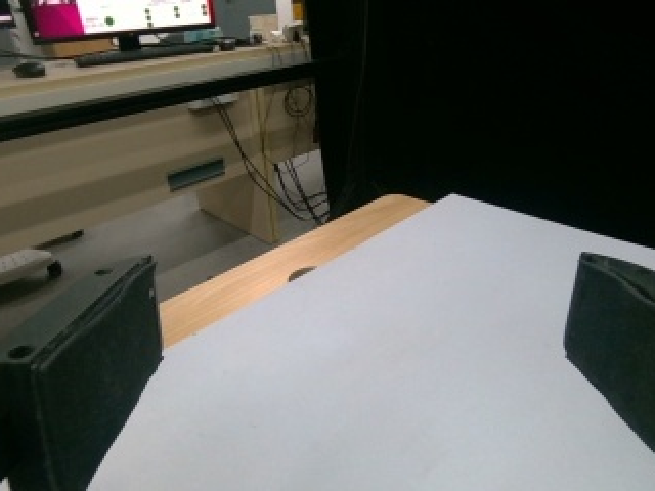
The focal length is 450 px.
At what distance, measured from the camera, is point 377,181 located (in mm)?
1595

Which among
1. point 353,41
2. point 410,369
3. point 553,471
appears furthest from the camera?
point 353,41

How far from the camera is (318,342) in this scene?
366 mm

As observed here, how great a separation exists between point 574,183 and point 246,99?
3.393 ft

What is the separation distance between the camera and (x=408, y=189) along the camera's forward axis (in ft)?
5.20

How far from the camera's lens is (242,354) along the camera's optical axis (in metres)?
0.36

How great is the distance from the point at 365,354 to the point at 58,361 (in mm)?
307

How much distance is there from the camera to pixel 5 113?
1.05m

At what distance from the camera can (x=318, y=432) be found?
29.0cm

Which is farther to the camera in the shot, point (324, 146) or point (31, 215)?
point (324, 146)

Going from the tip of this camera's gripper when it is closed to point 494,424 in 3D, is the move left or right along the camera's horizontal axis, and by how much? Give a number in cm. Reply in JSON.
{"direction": "right", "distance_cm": 10.2}

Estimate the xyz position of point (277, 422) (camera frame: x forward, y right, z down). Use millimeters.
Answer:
(298, -34, 119)

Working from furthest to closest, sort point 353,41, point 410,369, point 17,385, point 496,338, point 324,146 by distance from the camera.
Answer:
point 324,146, point 353,41, point 496,338, point 410,369, point 17,385

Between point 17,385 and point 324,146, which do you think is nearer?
point 17,385

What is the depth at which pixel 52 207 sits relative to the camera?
121.5 cm

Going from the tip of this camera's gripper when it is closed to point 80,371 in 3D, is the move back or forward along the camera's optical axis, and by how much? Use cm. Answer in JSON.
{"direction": "back", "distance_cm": 4.9}

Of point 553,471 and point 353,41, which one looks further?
point 353,41

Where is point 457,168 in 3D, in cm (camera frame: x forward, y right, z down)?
(138.3, 40.1, -23.7)

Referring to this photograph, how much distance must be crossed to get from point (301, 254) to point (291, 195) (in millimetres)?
1365

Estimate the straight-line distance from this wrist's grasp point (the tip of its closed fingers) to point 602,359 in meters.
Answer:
0.06

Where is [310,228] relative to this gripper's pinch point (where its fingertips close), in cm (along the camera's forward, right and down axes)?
(182.1, -8.3, -8.3)

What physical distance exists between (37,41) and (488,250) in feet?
5.08

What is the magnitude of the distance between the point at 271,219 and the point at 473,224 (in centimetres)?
134.1

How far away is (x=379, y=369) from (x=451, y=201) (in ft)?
1.05

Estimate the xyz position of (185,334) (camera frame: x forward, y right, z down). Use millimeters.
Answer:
(415, -134, 84)

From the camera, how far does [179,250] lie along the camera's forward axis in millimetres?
1822

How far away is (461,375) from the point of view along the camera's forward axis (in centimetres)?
32.8
